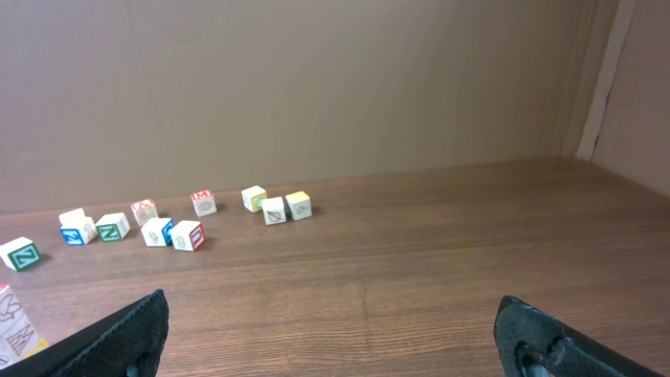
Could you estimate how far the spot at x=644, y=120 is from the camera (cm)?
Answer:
Roughly 53.9 cm.
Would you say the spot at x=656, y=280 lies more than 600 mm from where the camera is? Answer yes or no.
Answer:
No.
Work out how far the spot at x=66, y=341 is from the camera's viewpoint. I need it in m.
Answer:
0.065 m or so.
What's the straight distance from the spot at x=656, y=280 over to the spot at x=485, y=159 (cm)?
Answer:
Straight line: 34.7 cm.
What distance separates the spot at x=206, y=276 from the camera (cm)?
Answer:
Somewhere near 41.0 cm.
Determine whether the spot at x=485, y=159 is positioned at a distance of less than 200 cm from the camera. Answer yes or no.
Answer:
Yes.
